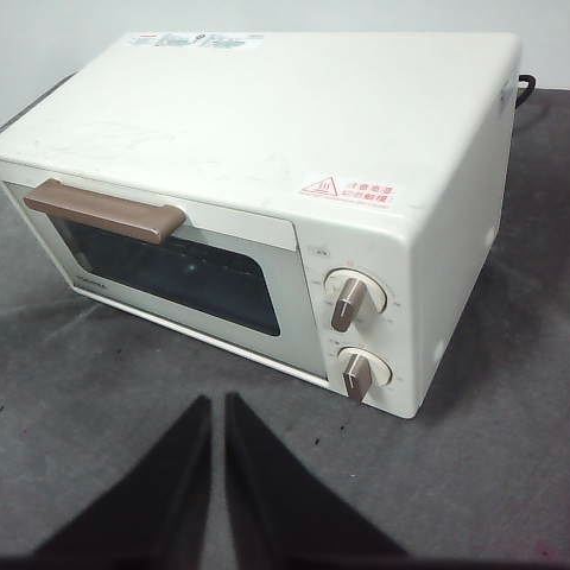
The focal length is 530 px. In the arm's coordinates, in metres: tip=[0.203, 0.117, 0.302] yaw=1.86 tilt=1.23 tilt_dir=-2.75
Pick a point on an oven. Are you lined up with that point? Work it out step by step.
Oven: at (302, 107)
Spot straight below the gripper: below the image
Offset right in the image ~ 0.042 m
Offset up in the image ~ 0.273 m
Image right, in the arm's axes = (cos(yaw), sin(yaw)) = (cos(1.86), sin(1.86)) = (-0.285, 0.958)
Image up, in the arm's axes = (-sin(yaw), cos(yaw)) = (-0.958, -0.285)
Move = offset right * image right + offset up * image up = 0.042 * (-0.285, 0.958) + 0.273 * (-0.958, -0.285) = (-0.274, -0.038) m
Target = tip + move = (0.203, 0.117) + (-0.274, -0.038) = (-0.071, 0.079) m
Length of the move = sqrt((-0.274)**2 + (-0.038)**2) = 0.277 m
Lined up (within 0.02 m)? 0.277 >= 0.02, so no
